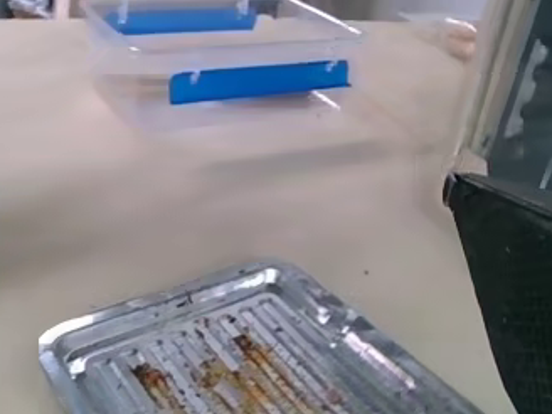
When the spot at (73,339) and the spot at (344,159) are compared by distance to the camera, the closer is the spot at (73,339).
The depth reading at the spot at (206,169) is 17.6 inches.
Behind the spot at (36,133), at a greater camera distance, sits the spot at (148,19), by 4.0 inches.
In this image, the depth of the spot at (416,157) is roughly 20.2 inches.
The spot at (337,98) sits 23.4 inches from the camera.
